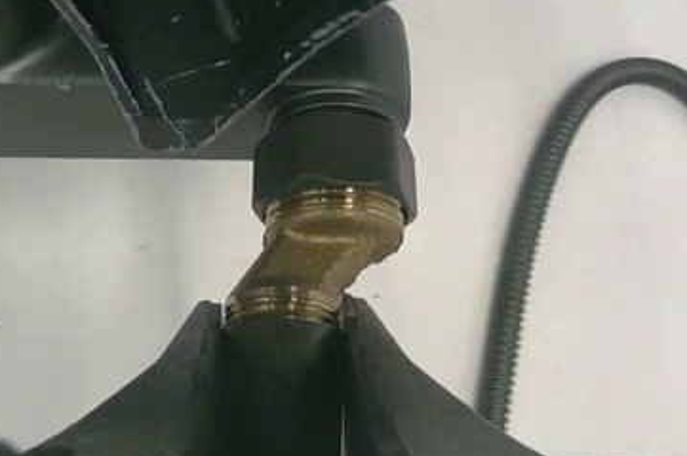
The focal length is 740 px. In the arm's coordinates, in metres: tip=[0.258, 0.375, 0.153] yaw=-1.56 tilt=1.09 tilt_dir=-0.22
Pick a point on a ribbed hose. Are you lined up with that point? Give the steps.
Ribbed hose: pixel (495, 384)
Going straight down, the gripper lands at: (140, 335)
Gap right in the picture: about 0.158 m
Gap up in the picture: about -0.021 m
Picture right, in the arm's axes = (cos(yaw), sin(yaw)) = (cos(-1.56), sin(-1.56)) = (0.011, -1.000)
Picture up, in the arm's axes = (-sin(yaw), cos(yaw)) = (1.000, 0.011)
Move = gap right * picture right + gap up * picture up = 0.158 * (0.011, -1.000) + (-0.021) * (1.000, 0.011) = (-0.019, -0.158) m
Target = tip + move = (0.258, 0.375) + (-0.019, -0.158) = (0.239, 0.217) m
Distance to move = sqrt((-0.019)^2 + (-0.158)^2) = 0.159 m
Lined up (within 0.02 m)? 0.159 >= 0.02, so no
